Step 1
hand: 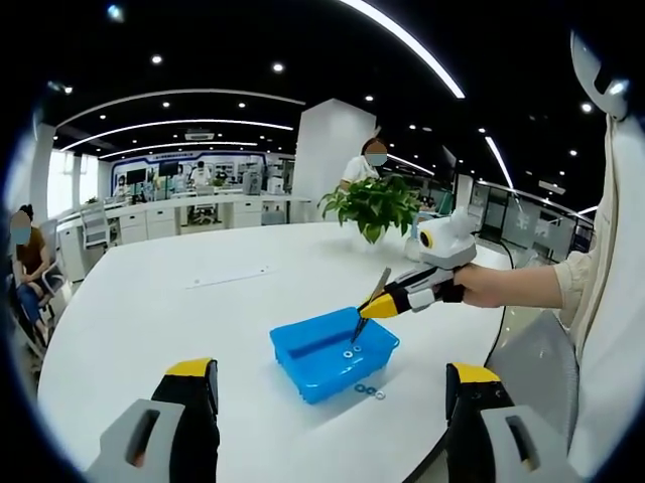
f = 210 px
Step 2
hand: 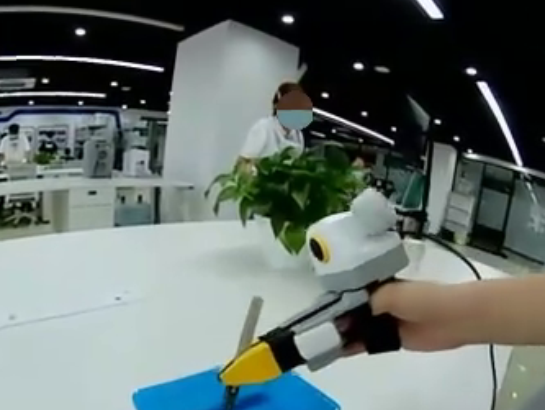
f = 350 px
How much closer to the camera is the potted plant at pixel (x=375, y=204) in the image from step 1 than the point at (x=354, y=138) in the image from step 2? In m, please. 4.651 meters
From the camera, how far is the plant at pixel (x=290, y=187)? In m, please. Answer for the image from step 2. ~0.772 meters
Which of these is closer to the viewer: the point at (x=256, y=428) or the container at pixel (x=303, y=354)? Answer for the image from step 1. The point at (x=256, y=428)
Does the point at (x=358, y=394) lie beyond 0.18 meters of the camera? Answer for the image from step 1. Yes
